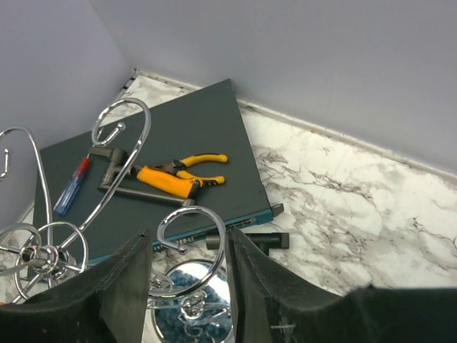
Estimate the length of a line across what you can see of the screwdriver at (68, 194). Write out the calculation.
Real size ≈ 12.1 cm
Edge pixels: (57, 214), (89, 158)
Apparent size = sqrt((89 - 57)^2 + (214 - 158)^2) = 64 px
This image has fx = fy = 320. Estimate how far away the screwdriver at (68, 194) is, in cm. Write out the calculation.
Distance = focal length * real size / apparent size = 320 * 12.1 / 64 = 60.5 cm
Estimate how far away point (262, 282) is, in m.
0.084
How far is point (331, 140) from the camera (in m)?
0.540
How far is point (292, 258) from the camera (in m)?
0.477
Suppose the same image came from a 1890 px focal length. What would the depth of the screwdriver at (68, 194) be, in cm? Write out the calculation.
Distance = focal length * real size / apparent size = 1890 * 12.1 / 64 = 357.3 cm
